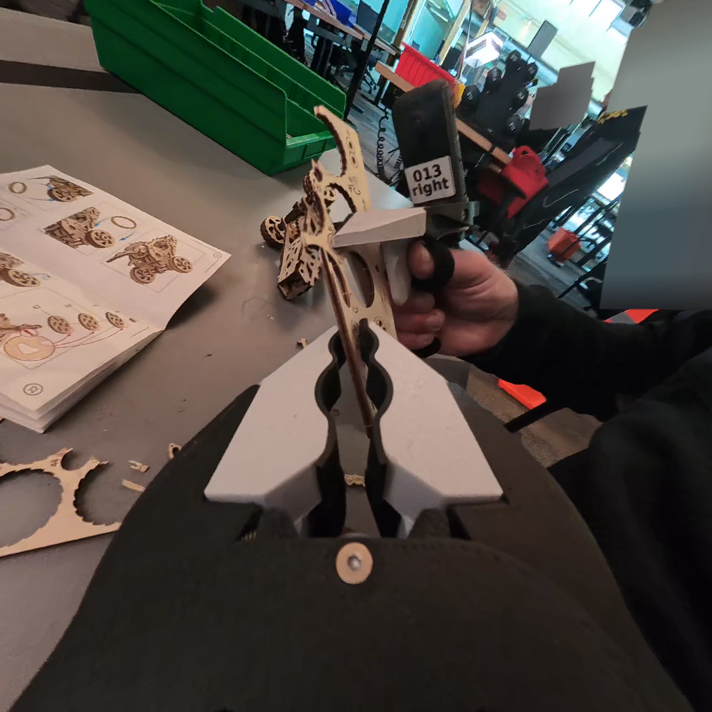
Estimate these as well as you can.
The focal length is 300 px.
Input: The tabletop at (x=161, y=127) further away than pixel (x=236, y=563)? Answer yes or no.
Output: yes
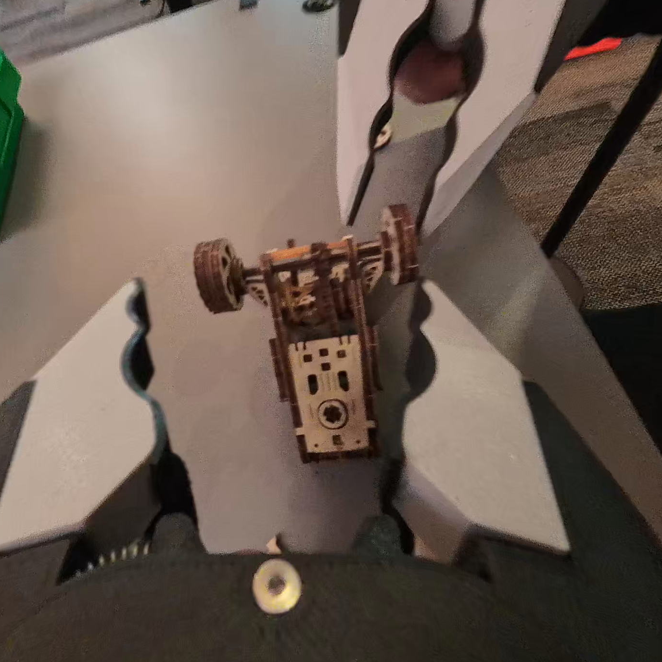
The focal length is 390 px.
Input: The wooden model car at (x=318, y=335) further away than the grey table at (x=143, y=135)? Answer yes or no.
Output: no
